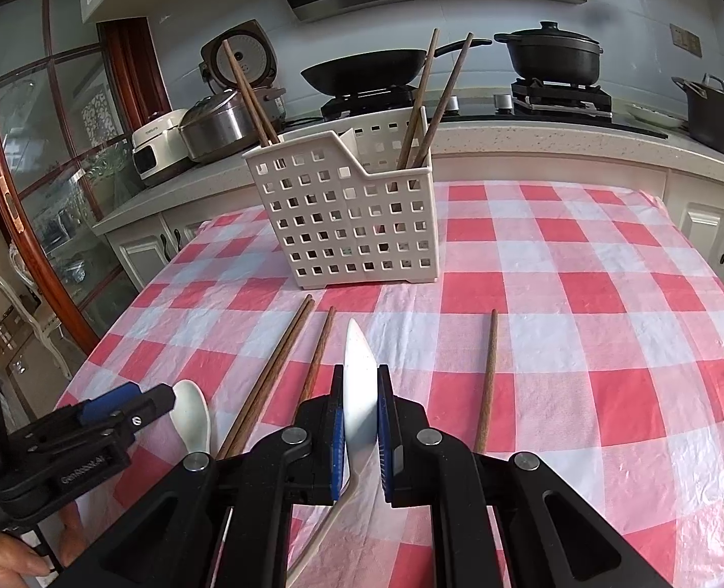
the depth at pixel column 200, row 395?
The depth is 21.6 cm.

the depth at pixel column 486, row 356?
The depth is 20.6 cm.

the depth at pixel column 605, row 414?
The depth is 14.3 cm.

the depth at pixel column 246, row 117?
The depth is 73.3 cm.

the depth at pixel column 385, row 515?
The depth is 13.7 cm.

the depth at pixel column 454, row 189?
The depth is 44.8 cm.

